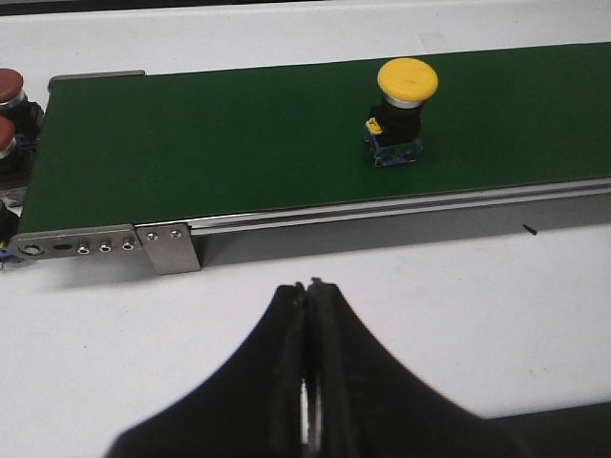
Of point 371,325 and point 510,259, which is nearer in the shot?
point 371,325

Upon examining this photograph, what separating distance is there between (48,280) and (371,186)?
0.844 feet

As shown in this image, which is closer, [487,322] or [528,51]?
[487,322]

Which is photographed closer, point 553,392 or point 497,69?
point 553,392

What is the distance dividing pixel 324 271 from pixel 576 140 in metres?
0.221

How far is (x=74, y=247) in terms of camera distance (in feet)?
1.034

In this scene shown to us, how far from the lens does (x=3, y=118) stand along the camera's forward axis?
1.170ft

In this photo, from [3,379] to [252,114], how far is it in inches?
10.17

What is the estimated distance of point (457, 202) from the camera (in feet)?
1.125

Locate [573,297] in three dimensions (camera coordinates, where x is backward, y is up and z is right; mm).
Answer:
(-367, -70, 208)

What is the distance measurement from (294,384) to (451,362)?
28.8 centimetres

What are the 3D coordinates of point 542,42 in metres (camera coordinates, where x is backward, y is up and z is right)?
(-0.550, 0.193, 0.275)

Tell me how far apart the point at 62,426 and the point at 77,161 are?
17.9 cm

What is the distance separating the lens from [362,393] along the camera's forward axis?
2.80 inches

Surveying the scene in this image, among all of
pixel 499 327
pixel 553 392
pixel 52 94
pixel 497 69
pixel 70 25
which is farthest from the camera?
pixel 70 25

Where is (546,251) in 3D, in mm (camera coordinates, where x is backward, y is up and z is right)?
(-389, -36, 198)

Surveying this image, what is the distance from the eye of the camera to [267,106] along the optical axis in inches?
14.95

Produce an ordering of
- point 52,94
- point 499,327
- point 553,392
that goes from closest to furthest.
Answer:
1. point 553,392
2. point 499,327
3. point 52,94

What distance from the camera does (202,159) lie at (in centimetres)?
34.7

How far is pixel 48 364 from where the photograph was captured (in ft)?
1.078

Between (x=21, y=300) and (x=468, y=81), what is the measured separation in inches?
15.61

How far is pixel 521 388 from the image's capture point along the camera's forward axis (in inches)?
12.90

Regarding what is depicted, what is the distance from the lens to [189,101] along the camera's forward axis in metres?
0.380
